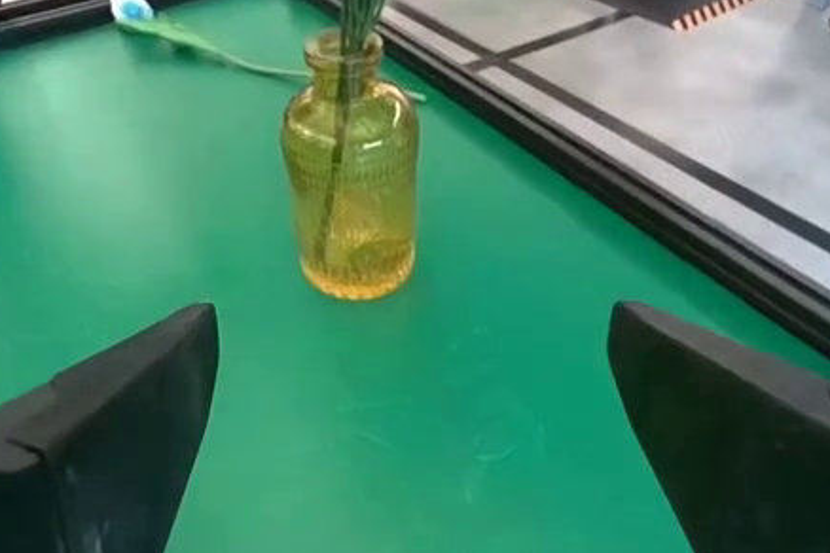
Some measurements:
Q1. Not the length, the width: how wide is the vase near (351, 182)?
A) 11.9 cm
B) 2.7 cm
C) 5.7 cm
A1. C) 5.7 cm

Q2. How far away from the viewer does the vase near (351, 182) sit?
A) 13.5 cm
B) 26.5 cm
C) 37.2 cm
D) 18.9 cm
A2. B) 26.5 cm

